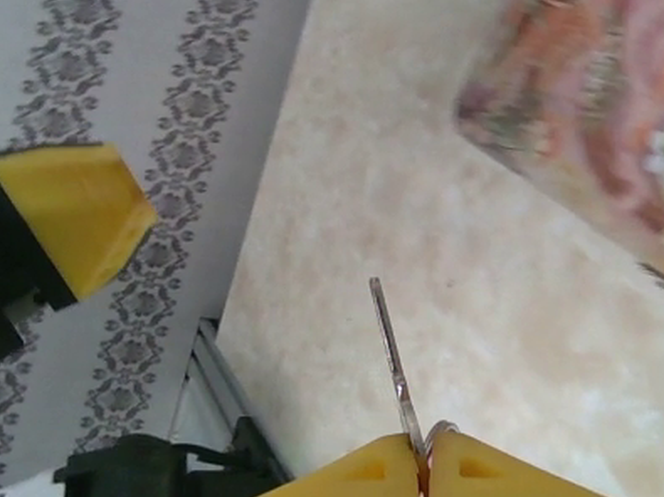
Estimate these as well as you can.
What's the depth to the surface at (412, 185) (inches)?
17.6 in, roughly.
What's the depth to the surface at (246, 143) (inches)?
31.0 in, roughly.
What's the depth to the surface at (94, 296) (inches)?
30.4 in, roughly.
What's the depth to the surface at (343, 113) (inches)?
22.5 in, roughly.
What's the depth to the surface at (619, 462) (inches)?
10.3 in, roughly.
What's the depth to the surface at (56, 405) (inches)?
31.1 in, roughly.
